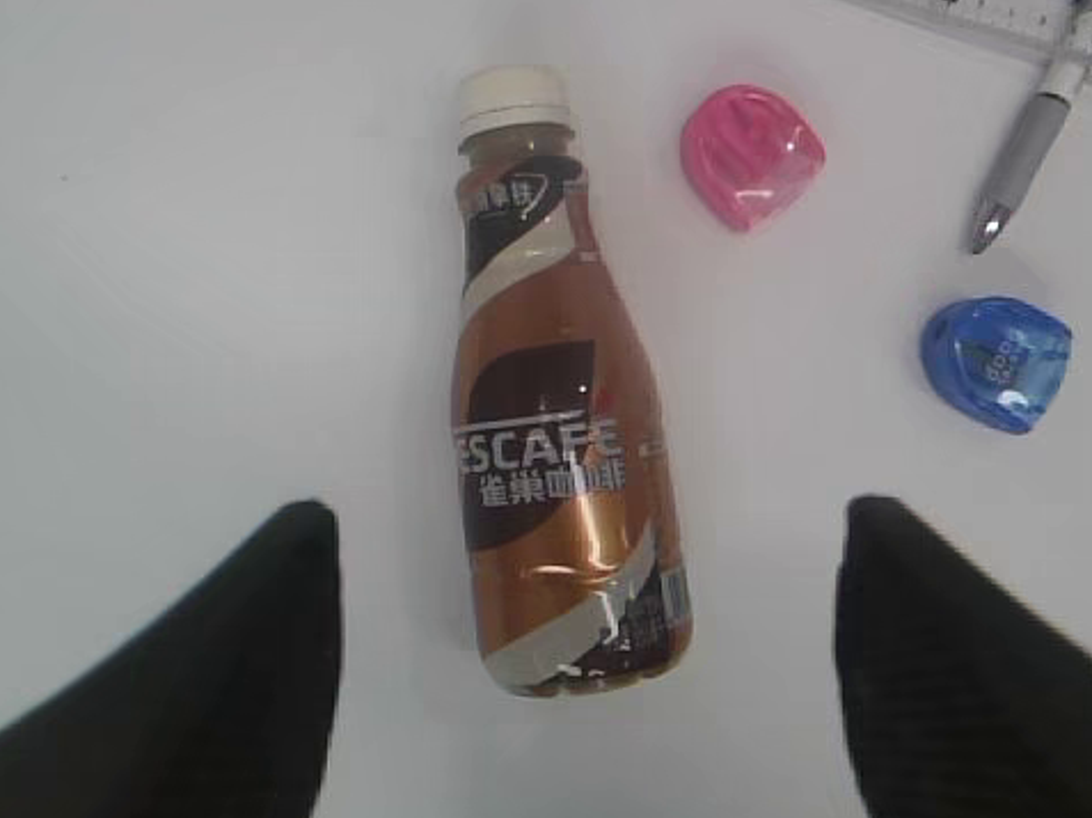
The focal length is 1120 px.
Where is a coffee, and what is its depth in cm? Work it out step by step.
Position in the image: (559, 461)
Edge pixels: (518, 66), (592, 689)
Size in the image = √((592 - 518)² + (689 - 66)²) = 627 px
Physical size ≈ 16.3 cm
Depth = focal length · physical size / size in the image = 1120 · 16.3 / 627 = 29.1 cm
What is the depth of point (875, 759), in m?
0.108
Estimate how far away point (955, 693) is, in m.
0.089
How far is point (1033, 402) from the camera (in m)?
0.339
